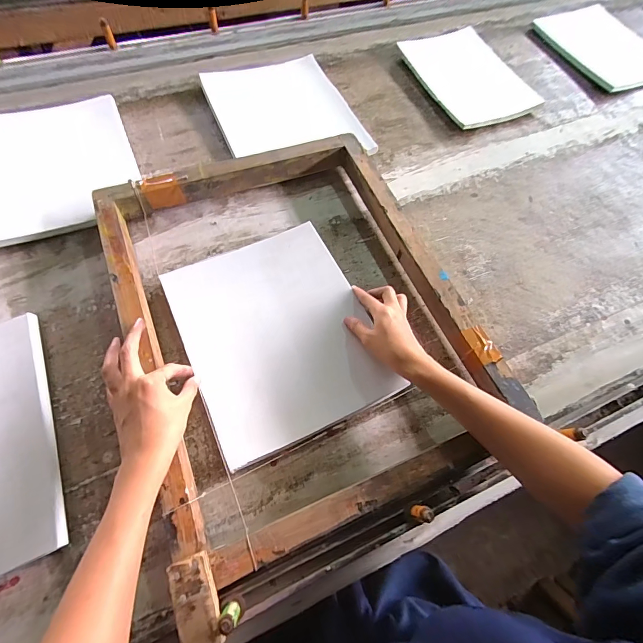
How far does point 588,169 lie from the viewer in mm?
660

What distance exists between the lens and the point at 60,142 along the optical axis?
592 millimetres

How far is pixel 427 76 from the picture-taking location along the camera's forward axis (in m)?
0.724

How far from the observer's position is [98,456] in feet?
1.306

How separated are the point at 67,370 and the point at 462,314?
48.7cm

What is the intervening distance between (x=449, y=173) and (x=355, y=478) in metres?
0.523

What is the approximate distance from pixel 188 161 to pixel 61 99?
0.968ft

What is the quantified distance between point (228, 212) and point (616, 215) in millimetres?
637

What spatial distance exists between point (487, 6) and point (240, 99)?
688 millimetres

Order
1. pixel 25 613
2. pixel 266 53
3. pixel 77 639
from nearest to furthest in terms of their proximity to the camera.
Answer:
pixel 77 639
pixel 25 613
pixel 266 53

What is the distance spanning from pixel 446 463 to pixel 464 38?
859mm

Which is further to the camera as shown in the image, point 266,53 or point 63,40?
point 63,40

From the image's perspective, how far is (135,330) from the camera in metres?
0.400

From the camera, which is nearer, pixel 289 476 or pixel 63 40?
pixel 289 476

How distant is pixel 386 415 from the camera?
1.446 ft

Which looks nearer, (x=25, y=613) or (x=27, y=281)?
(x=25, y=613)

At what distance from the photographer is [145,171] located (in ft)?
1.932

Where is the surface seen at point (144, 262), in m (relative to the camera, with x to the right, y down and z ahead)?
(-0.248, -0.083, 0.511)

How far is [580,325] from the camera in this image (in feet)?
1.679

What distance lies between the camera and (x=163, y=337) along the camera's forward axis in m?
0.461

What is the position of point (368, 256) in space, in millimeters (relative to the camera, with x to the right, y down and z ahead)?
(71, -97, 545)

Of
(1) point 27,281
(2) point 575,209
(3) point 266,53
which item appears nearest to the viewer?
(1) point 27,281

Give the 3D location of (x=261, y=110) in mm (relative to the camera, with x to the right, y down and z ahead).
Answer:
(-105, -374, 645)
